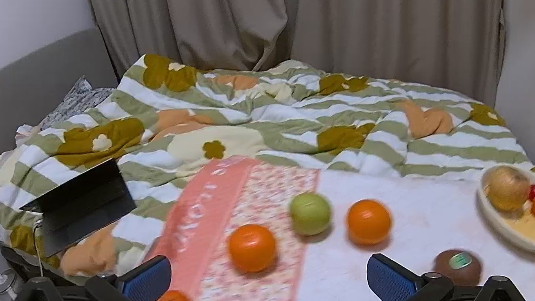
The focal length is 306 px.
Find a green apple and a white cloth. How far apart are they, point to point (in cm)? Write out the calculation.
Green apple: pixel (309, 214), depth ≈ 36.2 cm
White cloth: pixel (351, 296), depth ≈ 31.2 cm
Offset in the image plane ≈ 9.7 cm
Depth offset = 36.2 − 31.2 = 5.0 cm
Distance = √(offset in the image plane² + depth offset²) = √(9.7² + 5.0²) = 10.9 cm
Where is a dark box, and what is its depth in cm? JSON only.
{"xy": [81, 206], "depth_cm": 74.9}
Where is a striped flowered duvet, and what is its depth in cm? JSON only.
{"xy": [310, 132], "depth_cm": 92.2}
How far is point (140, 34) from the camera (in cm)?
139.8
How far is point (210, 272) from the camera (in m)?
0.35
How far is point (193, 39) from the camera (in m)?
1.35
